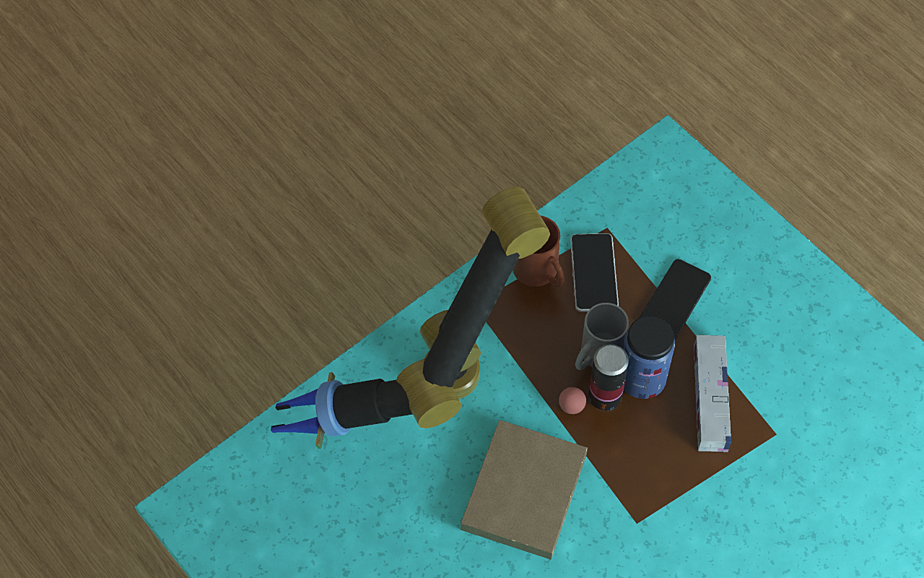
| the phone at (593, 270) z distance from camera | 2.6 metres |
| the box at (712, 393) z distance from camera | 2.4 metres |
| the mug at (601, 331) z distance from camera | 2.5 metres |
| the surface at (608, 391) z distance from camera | 2.4 metres |
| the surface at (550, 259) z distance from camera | 2.5 metres |
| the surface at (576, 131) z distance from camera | 3.4 metres |
